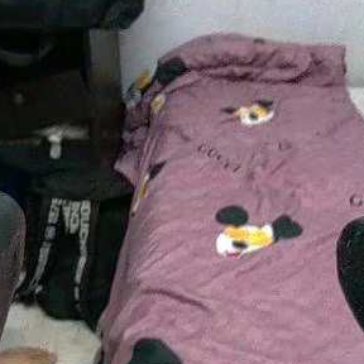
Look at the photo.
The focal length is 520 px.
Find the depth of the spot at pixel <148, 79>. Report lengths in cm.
about 133.8 centimetres
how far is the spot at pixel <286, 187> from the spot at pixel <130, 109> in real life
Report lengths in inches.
about 24.6 inches
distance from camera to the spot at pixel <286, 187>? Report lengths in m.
about 0.868 metres
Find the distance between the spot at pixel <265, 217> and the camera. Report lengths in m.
about 0.795 metres
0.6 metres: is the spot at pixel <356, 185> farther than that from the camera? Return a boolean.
true
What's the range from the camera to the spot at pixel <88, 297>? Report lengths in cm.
about 110.7 centimetres
